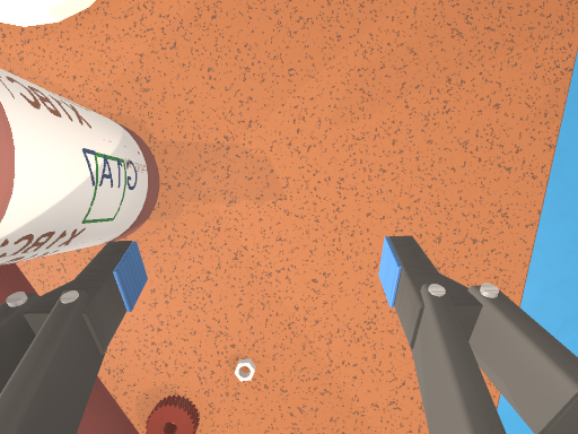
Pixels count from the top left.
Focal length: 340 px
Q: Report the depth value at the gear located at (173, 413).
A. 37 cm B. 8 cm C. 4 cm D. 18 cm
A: D.
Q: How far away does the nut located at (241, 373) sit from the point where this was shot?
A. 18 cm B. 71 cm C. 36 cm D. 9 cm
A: A.
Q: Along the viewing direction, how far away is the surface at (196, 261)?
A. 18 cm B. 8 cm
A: A.
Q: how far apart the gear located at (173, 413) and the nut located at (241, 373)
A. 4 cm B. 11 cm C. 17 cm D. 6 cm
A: A.
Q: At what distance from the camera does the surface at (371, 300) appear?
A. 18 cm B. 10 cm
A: A.
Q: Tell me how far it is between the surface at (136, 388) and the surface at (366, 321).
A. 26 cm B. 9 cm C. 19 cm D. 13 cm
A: D.
